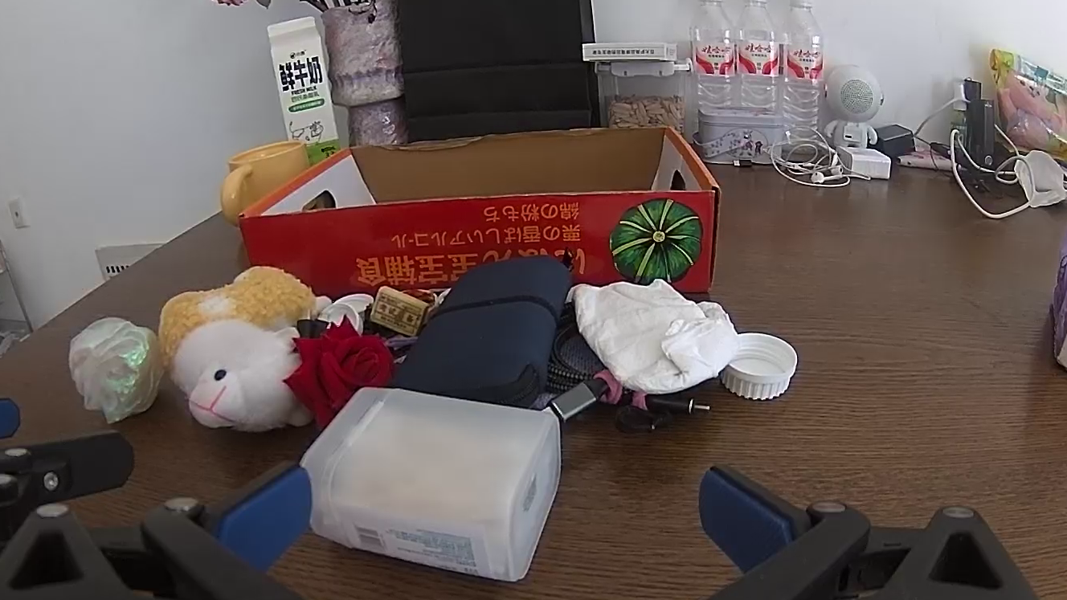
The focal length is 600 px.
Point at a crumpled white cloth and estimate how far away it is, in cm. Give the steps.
Position in the image: (656, 343)
Opposite edges: (587, 344), (736, 332)
Apparent span = sqrt((736 - 587)**2 + (344 - 332)**2) = 149 px
True span ~ 7.3 cm
Depth = focal length * true span / apparent span = 600 * 7.3 / 149 = 29.4 cm
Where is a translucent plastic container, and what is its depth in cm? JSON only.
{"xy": [439, 483], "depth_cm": 19.5}
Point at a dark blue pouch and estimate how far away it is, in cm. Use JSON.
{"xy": [487, 331], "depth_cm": 28.1}
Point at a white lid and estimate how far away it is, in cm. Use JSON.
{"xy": [760, 367], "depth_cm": 27.9}
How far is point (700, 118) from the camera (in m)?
0.699
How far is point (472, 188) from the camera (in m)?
0.593
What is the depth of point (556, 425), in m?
0.222
